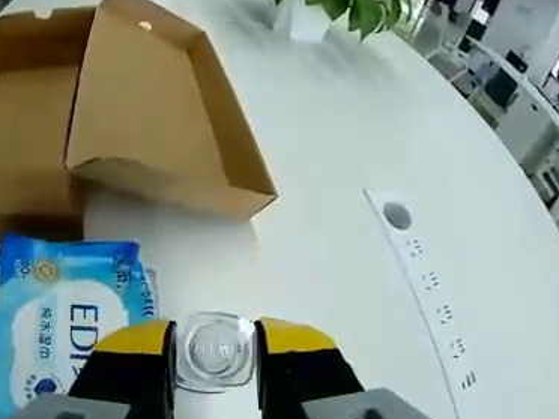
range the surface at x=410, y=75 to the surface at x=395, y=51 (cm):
14.8
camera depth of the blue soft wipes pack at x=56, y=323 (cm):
14.6
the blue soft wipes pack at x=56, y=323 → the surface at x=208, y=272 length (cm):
12.6
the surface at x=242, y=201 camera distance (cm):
24.1
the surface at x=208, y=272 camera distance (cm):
24.7
